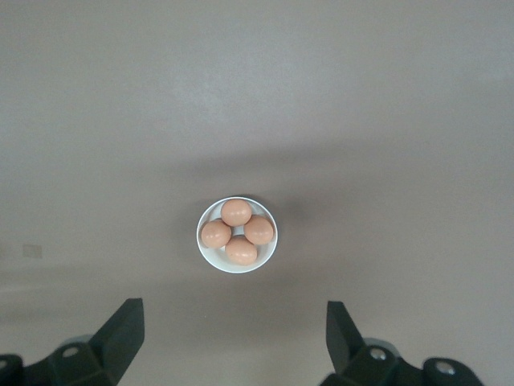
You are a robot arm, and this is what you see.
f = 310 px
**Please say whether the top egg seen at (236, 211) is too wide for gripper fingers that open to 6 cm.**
No.

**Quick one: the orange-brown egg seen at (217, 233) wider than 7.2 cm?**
No.

